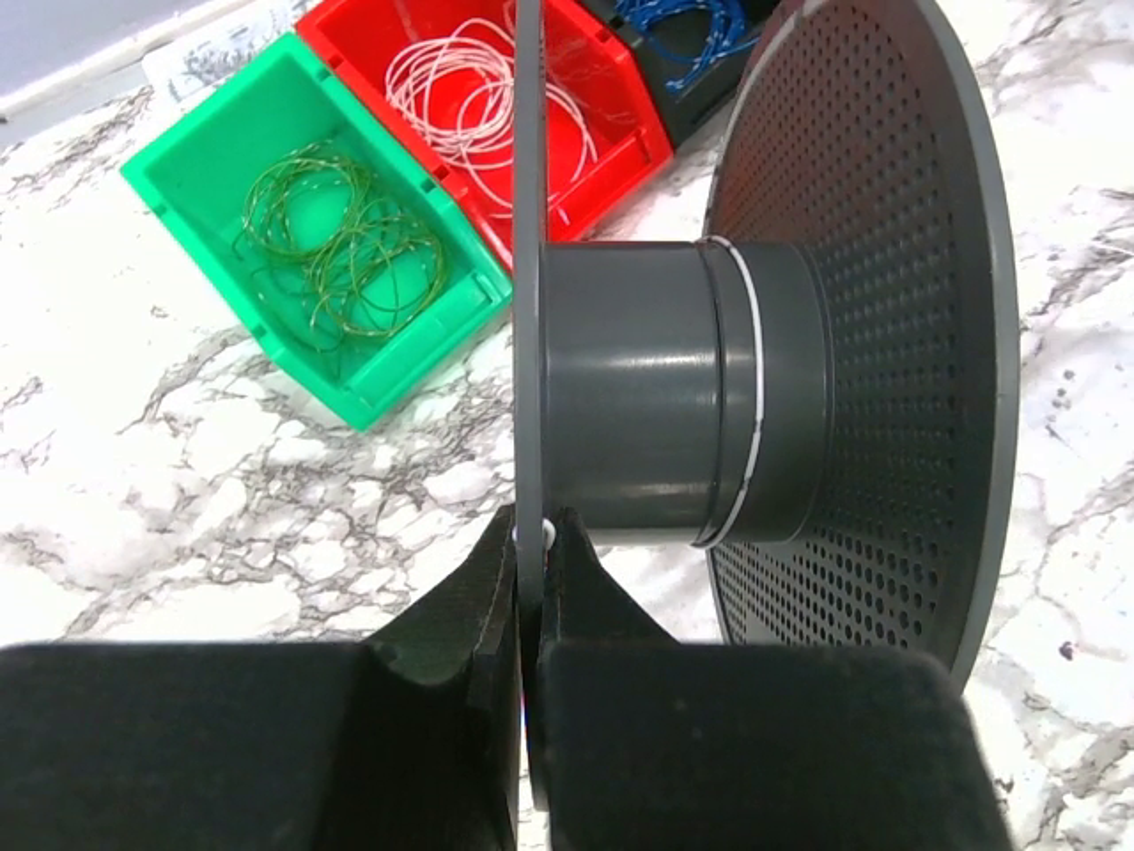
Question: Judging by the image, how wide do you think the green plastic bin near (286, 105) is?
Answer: 11.9 centimeters

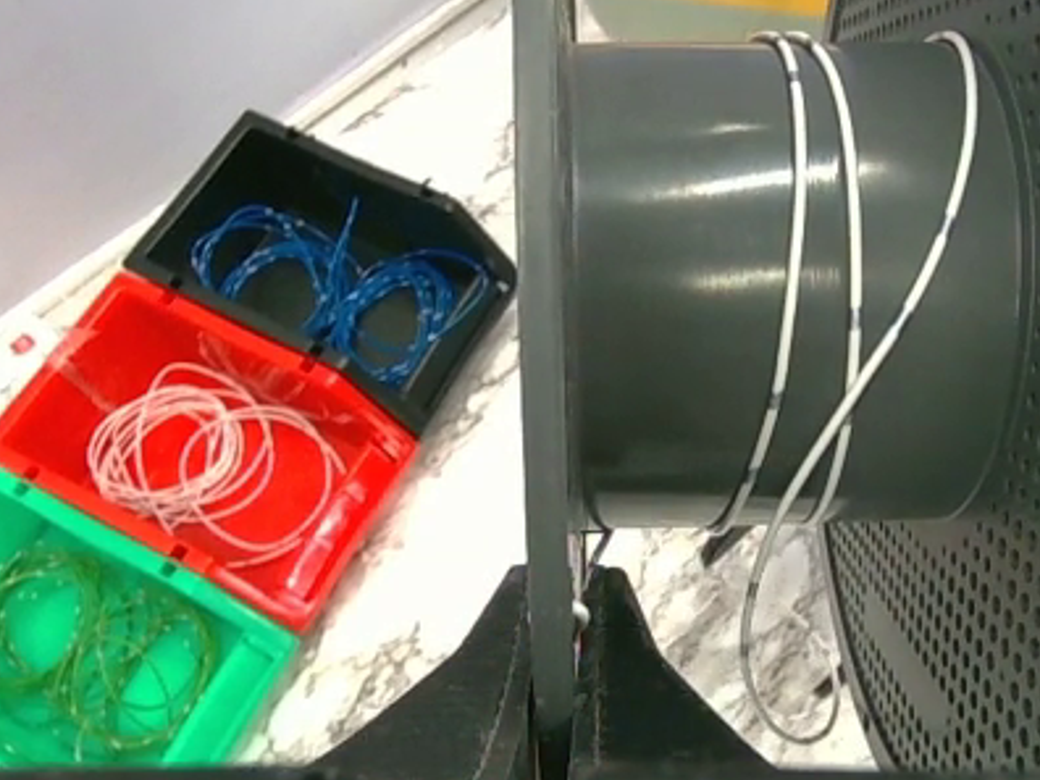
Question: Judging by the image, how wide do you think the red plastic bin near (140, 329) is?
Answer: 11.9 centimeters

